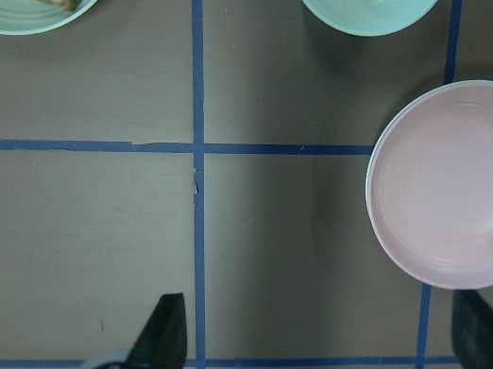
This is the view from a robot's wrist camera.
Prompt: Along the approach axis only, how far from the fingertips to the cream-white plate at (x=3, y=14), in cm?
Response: Still 24.3 centimeters.

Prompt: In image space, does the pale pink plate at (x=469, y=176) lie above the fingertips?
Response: Yes.

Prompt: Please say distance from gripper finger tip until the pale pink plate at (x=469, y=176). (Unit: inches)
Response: It measures 13.0 inches.

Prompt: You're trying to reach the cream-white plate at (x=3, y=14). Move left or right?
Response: Left, as far as I can tell.

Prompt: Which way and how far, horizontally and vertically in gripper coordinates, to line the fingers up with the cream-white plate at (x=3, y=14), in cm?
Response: The gripper should go 26.0 centimeters left and 14.8 centimeters up.

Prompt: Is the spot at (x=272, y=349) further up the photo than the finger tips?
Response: No.

